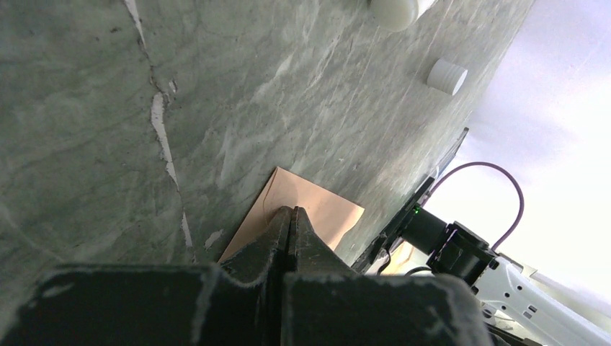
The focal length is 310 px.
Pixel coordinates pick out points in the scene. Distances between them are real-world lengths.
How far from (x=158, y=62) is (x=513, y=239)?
0.88 metres

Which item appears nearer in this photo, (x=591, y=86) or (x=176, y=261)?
(x=176, y=261)

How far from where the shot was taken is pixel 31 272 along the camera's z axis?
0.07 m

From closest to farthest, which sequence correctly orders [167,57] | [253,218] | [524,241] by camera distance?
1. [167,57]
2. [253,218]
3. [524,241]

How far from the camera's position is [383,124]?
0.20 meters

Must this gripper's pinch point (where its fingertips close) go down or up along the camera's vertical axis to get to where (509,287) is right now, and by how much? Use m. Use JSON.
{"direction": "down", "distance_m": 0.136}

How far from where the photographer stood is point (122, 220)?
7.8 cm

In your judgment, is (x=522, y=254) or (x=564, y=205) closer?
(x=564, y=205)

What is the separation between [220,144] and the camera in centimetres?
9.2

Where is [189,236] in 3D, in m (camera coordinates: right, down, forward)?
(-0.038, 0.021, 0.103)

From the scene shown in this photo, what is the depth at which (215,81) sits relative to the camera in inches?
3.07

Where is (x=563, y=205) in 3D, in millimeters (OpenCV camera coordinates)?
(528, 61, 626)

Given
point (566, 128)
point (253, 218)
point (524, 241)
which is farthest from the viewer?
point (524, 241)

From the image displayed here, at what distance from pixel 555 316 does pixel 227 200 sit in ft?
1.53

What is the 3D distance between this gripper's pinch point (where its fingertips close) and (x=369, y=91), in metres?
0.07

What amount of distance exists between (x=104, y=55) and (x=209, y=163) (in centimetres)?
4.2

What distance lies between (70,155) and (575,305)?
0.99m

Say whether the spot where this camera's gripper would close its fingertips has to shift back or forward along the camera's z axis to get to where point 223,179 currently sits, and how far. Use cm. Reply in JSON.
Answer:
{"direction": "back", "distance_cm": 4.8}

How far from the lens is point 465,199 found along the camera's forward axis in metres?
0.77

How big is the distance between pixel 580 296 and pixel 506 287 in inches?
18.04

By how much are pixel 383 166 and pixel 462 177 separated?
583 millimetres

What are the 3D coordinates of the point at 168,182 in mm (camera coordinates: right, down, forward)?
(-36, 2, 83)

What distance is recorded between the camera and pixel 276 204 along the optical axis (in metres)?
0.14

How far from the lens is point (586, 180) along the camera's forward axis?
58.1 centimetres

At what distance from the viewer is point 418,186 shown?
517 millimetres

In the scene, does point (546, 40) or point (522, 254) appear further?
point (522, 254)

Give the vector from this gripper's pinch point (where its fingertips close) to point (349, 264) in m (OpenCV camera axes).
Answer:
(0.061, 0.093, 0.237)
